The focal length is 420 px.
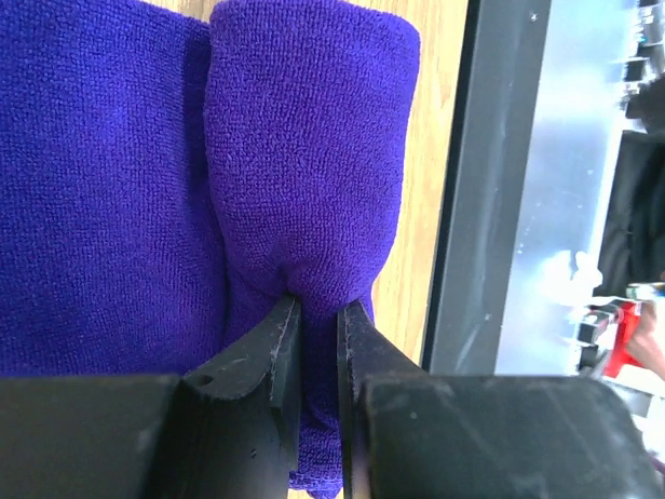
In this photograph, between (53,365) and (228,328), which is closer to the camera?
(53,365)

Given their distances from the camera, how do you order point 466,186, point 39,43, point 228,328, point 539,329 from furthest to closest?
point 539,329 > point 466,186 > point 228,328 > point 39,43

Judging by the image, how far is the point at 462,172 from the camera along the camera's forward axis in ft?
0.937

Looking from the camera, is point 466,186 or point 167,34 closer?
point 167,34

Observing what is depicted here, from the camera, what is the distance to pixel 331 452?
127 mm

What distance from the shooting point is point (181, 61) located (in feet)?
0.389

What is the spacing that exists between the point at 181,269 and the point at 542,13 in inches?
14.59

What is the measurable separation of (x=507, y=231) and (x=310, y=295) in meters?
0.292

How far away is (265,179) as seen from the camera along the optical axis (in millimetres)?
114

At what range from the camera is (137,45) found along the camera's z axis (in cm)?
11.2

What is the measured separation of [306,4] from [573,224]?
552mm

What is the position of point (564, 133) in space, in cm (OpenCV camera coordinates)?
(25.0, -12.5, 45.0)

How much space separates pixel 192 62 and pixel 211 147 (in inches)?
1.04

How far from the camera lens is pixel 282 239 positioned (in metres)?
0.119

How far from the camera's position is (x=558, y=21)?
37.9cm

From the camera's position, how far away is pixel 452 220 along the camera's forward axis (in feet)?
0.935

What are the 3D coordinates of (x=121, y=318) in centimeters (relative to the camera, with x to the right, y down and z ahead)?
(-6.1, 2.0, 12.2)

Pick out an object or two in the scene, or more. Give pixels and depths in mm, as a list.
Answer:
- purple towel [302, 181]: 114 mm
